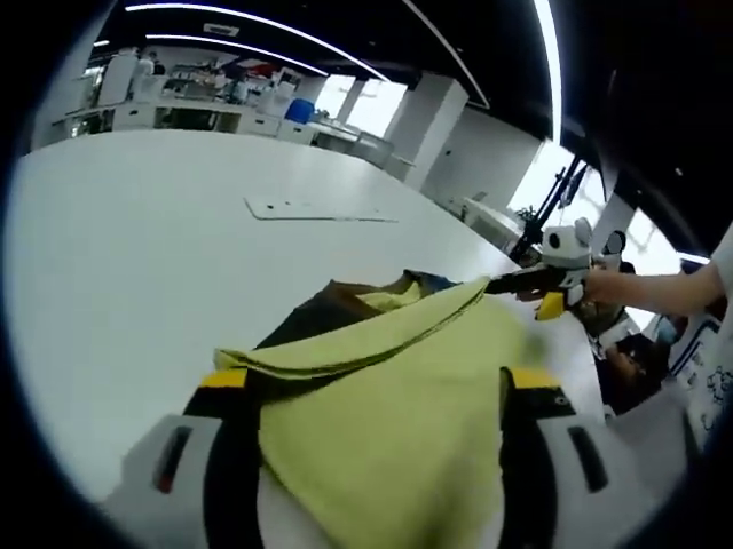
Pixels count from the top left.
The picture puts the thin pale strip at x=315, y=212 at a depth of 35.3 centimeters.
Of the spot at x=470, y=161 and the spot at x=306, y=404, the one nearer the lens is the spot at x=306, y=404.
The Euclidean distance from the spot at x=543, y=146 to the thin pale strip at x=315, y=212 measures 536.3 centimeters.
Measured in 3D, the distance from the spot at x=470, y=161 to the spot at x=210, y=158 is 523.3 centimeters.
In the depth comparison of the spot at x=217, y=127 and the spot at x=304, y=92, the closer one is the spot at x=217, y=127.
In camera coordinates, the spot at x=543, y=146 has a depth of 362.0 centimeters.
